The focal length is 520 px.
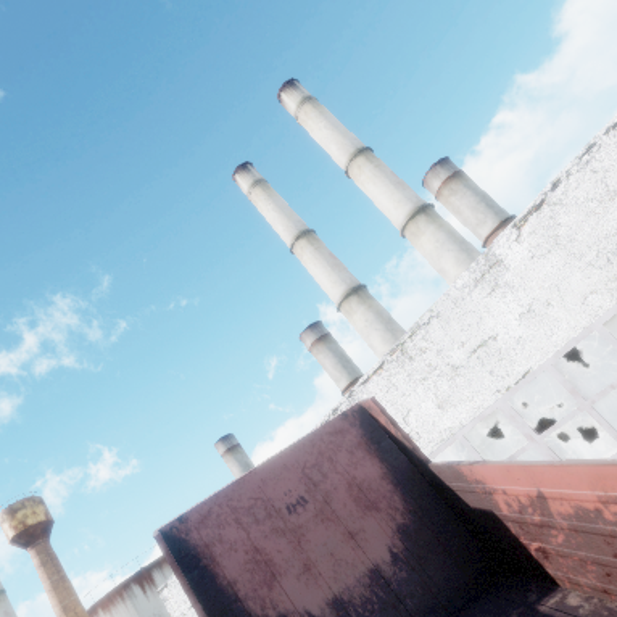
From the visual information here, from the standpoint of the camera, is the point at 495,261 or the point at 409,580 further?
the point at 495,261

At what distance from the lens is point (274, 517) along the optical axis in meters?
5.69

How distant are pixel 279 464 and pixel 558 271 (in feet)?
27.9

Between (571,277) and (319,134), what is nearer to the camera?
(571,277)

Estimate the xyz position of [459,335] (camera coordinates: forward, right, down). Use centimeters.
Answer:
(1302, 371, 77)

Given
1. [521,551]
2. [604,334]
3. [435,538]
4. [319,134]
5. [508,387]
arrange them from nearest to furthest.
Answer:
[521,551]
[435,538]
[604,334]
[508,387]
[319,134]

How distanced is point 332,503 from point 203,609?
1.85m

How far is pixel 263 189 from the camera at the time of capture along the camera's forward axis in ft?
138

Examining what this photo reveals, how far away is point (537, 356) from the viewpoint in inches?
472

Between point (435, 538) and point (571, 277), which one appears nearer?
point (435, 538)

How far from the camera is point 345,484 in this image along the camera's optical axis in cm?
602

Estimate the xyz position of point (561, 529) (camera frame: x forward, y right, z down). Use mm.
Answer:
(4429, 2215, 1958)

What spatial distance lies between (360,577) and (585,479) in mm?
2669

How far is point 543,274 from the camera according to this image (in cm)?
1193

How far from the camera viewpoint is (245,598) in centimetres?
513

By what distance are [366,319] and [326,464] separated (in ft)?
99.8

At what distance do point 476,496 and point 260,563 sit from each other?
8.04 feet

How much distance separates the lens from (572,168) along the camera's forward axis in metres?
11.6

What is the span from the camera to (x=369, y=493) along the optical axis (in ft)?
19.6

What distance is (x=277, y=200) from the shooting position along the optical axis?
137 feet

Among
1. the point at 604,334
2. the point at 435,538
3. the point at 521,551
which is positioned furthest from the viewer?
the point at 604,334

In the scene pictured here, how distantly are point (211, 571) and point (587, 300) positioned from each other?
384 inches

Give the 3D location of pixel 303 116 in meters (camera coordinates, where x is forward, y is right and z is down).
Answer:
(39.40, -0.51, -13.39)
